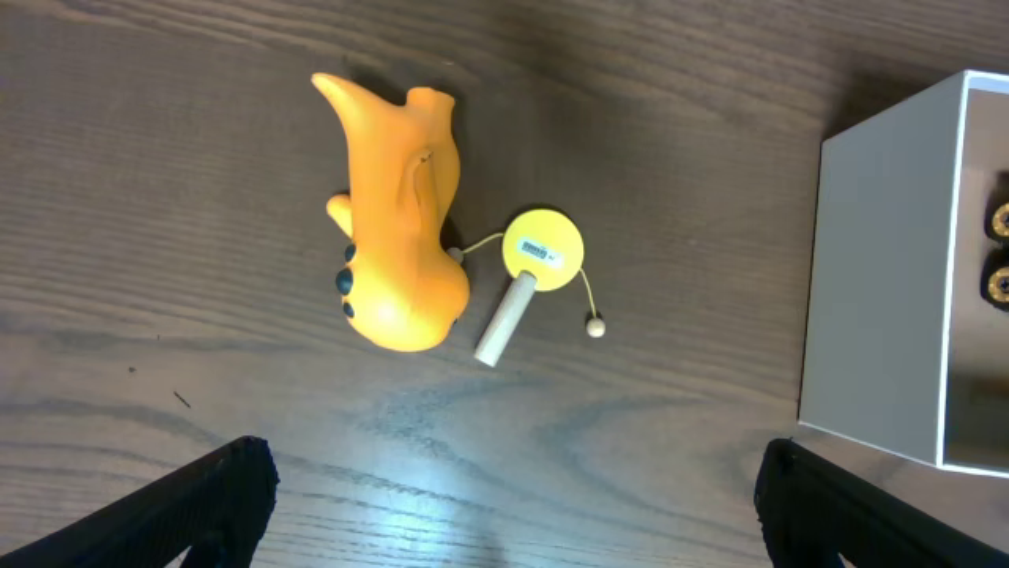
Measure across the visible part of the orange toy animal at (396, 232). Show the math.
True size ~ 13.1 cm
Endpoints: (383, 99), (408, 351)
Apparent size = sqrt((408 - 383)**2 + (351 - 99)**2) = 253 px
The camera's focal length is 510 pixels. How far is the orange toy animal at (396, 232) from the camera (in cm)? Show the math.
Depth = focal length * true size / apparent size = 510 * 13.1 / 253 = 26.4 cm
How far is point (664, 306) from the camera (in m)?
0.325
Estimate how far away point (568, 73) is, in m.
0.331
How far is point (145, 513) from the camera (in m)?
0.066
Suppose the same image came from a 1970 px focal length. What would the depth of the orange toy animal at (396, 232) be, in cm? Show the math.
Depth = focal length * true size / apparent size = 1970 * 13.1 / 253 = 102.0 cm
